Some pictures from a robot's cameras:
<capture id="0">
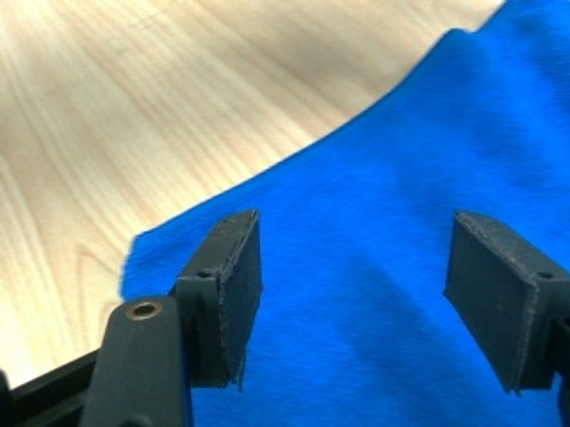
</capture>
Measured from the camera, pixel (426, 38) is 21.2 centimeters away.
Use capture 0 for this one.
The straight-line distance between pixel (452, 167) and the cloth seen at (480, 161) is 1.2 centimeters.
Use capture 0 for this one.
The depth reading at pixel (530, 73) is 18.0 centimeters.
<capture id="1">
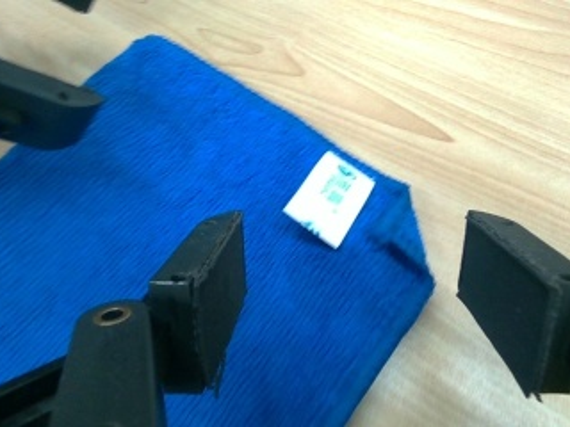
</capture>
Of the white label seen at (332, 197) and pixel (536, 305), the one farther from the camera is the white label seen at (332, 197).
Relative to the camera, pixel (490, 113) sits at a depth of 15.5 centimeters.
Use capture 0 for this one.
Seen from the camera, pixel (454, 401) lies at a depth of 11.9 centimeters.
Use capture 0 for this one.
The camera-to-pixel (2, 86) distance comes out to 23.7 centimeters.
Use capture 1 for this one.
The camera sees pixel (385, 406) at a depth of 11.4 centimeters.
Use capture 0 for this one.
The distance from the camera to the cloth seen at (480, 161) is 16.2 centimeters.
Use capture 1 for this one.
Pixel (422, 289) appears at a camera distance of 12.1 centimeters.
